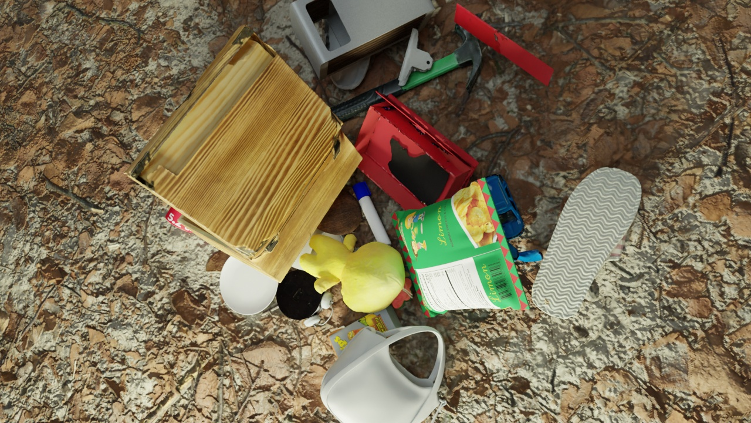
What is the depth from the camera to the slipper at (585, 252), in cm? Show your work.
Opposite edges: (621, 170), (545, 313)
True size parallel to the image plane ≈ 26.5 cm
Size in pixels = √((621 − 545)² + (313 − 170)²) = 162 px
Focal length ≈ 540 px
Distance = focal length × true size / size in pixels = 540 × 26.5 / 162 = 88.3 cm
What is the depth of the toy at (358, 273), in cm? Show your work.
Opposite edges: (300, 265), (404, 265)
True size parallel to the image plane ≈ 18.4 cm
Size in pixels = 404 − 300 = 104 px
Distance = focal length × true size / size in pixels = 540 × 18.4 / 104 = 95.5 cm
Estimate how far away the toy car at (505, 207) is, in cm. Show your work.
Opposite edges: (494, 174), (516, 237)
True size parallel to the image plane ≈ 11.6 cm
Size in pixels = √((516 − 494)² + (237 − 174)²) = 67 px
Distance = focal length × true size / size in pixels = 540 × 11.6 / 67 = 93.5 cm
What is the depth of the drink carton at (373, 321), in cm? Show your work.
Opposite edges: (332, 344), (396, 314)
True size parallel to the image plane ≈ 12.9 cm
Size in pixels = √((396 − 332)² + (344 − 314)²) = 71 px
Distance = focal length × true size / size in pixels = 540 × 12.9 / 71 = 98.1 cm
